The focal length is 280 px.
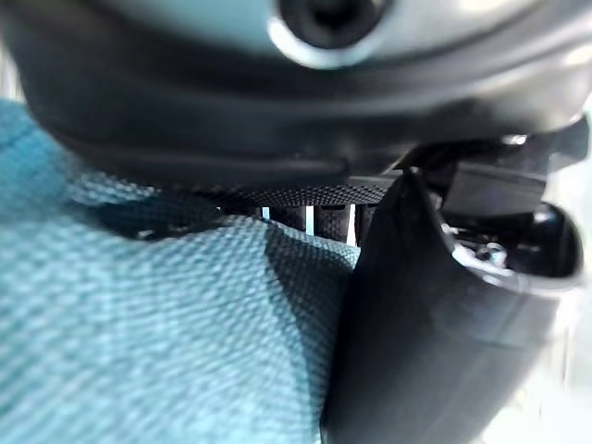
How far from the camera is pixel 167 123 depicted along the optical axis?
0.162 feet

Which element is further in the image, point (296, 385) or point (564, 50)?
point (296, 385)

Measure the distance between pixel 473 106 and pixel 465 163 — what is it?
0.01 metres

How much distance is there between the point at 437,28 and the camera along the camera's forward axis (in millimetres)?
38

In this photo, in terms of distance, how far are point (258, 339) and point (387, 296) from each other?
3.0 centimetres

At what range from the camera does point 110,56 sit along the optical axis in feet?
0.14

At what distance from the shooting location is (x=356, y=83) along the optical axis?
0.04m

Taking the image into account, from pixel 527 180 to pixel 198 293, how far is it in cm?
7.0

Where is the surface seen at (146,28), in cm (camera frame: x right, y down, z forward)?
(-2.2, -2.7, 3.7)

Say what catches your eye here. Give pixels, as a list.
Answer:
- fabric (167, 334)

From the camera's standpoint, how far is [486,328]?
0.05m

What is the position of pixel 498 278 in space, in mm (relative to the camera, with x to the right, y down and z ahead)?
(32, 8, 48)

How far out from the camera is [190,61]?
1.62 inches

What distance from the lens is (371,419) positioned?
0.224ft

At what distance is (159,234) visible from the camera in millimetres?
59

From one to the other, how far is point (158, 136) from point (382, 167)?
0.150ft

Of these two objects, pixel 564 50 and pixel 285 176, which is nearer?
pixel 564 50
